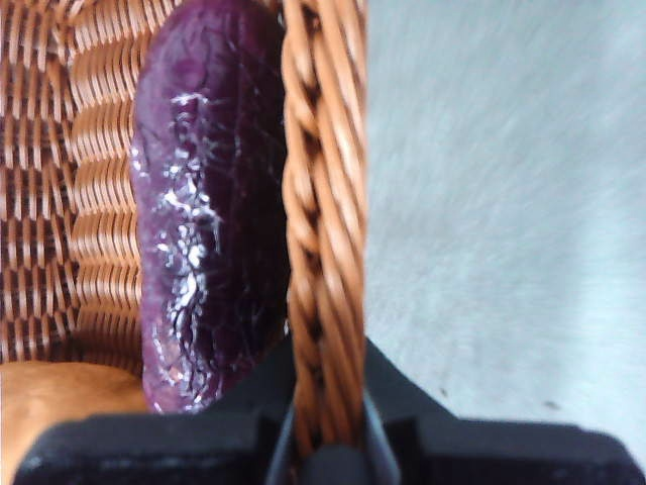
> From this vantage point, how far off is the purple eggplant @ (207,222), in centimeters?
around 12.4 cm
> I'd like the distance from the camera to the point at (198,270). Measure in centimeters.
around 12.5 cm
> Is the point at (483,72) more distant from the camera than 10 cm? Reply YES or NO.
YES
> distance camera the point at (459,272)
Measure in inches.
around 10.1 in
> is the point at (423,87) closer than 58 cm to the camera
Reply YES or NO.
YES
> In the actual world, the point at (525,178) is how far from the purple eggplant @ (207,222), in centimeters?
around 18.9 cm
